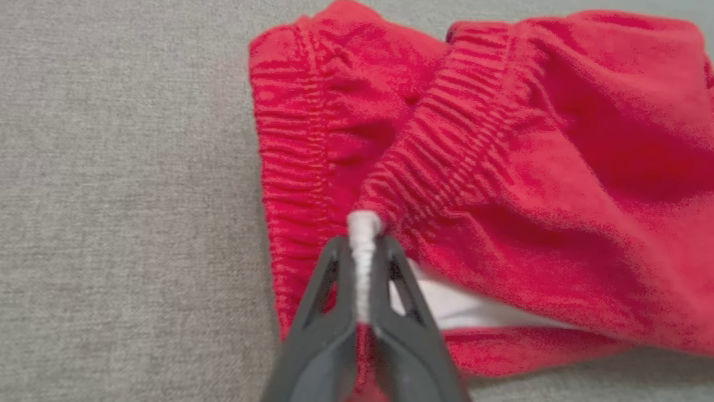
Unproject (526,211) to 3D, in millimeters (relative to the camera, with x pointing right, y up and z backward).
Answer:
(39, -2, -112)

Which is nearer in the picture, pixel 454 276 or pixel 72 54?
pixel 454 276

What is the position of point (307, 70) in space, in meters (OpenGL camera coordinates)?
(-0.013, 0.033, -0.126)

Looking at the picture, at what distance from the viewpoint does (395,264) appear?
0.299ft

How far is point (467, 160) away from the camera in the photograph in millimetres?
113

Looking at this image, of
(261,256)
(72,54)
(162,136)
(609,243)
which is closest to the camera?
(609,243)

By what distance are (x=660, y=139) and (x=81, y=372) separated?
153mm

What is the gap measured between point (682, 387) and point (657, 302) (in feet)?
0.139

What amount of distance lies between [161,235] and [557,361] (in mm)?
114

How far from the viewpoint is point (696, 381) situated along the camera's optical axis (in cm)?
14.5

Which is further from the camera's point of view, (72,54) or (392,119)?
(72,54)

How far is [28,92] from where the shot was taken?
0.550 feet

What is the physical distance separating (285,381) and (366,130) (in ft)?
0.230

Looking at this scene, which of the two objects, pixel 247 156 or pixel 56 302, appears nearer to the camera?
pixel 56 302

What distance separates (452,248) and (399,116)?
35mm

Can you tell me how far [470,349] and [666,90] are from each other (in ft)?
0.274

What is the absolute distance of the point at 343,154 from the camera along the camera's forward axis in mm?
124

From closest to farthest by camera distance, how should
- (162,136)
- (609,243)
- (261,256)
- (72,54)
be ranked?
(609,243) → (261,256) → (162,136) → (72,54)

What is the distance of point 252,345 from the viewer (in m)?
0.126

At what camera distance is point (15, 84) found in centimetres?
16.9

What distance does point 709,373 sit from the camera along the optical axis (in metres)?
0.148

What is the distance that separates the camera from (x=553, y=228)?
11.5 cm

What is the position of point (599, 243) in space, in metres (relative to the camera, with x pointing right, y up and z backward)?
(0.058, -0.010, -0.118)
